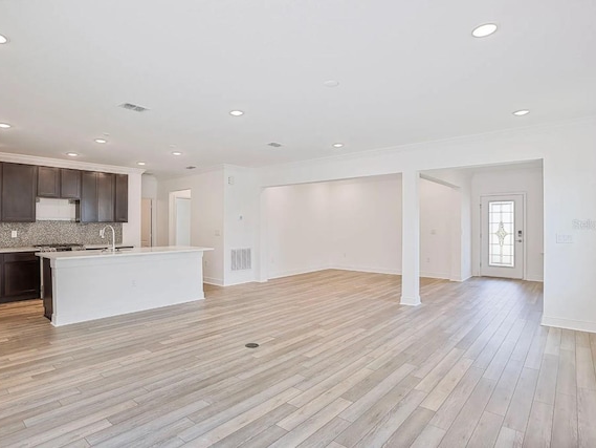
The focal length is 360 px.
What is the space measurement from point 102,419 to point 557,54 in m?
4.17

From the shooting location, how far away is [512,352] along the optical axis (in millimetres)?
3796

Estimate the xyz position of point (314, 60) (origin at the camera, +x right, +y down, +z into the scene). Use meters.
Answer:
(0.13, -1.26, 2.82)

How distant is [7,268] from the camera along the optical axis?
589 cm

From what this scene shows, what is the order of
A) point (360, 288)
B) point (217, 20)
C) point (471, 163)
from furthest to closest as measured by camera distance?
point (360, 288), point (471, 163), point (217, 20)

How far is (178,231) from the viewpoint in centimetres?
950

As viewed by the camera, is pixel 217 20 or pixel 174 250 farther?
pixel 174 250

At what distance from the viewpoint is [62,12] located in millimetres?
2130

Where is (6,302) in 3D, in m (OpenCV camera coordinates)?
(-4.85, 1.31, 5.91)

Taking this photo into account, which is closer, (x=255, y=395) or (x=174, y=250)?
(x=255, y=395)

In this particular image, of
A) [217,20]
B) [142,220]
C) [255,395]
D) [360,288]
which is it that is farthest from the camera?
[142,220]

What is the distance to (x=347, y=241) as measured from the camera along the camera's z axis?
10.4 m

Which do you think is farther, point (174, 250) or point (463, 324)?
point (174, 250)

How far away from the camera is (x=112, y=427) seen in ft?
7.63

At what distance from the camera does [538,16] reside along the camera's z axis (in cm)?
226

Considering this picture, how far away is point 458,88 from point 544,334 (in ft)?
10.1

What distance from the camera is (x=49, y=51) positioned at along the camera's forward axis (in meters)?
2.62

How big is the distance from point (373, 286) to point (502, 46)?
5533 mm

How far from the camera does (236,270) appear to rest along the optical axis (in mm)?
7775

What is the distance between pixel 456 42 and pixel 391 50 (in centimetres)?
43

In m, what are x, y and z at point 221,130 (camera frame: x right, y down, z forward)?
(-1.03, -1.25, 4.84)

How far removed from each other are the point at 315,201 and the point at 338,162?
355 cm

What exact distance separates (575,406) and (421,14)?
9.50 feet
